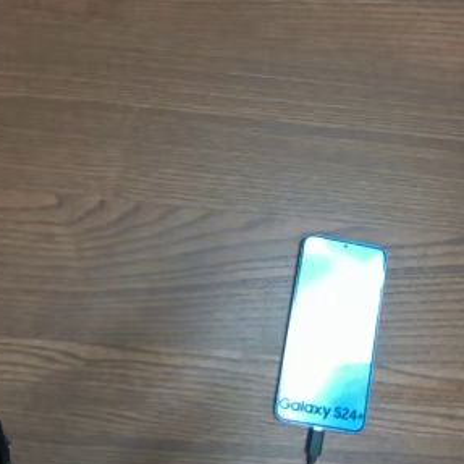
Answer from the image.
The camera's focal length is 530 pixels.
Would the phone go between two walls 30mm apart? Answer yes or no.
No
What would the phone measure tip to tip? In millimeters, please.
157mm
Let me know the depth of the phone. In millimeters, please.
442mm
